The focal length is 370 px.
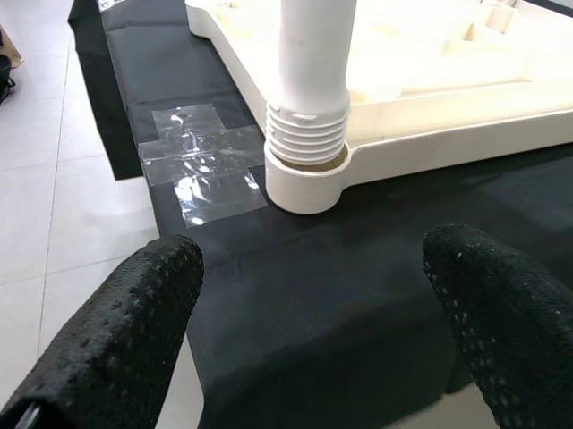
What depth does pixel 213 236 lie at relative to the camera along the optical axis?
0.663ft

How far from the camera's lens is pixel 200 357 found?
0.525 ft

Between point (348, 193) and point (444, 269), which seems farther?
point (348, 193)

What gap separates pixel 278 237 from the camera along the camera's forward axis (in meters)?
0.203

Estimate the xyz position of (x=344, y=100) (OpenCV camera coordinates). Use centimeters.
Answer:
(2.8, -5.7, 18.1)

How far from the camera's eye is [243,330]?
0.537 feet

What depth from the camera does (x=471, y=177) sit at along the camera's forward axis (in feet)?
0.801

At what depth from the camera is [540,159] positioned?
0.262 m

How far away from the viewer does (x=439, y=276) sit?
0.300 ft

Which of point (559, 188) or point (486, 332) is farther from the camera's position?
point (559, 188)

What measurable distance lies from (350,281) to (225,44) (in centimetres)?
25.9

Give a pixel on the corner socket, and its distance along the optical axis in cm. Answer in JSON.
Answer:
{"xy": [304, 180], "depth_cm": 19.6}

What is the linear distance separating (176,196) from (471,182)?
0.192 m

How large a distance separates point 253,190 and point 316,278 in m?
0.076

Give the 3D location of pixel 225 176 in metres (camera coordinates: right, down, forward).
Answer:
(-0.042, -0.025, 0.240)

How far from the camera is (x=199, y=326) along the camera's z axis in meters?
0.168

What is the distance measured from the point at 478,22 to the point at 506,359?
503 mm
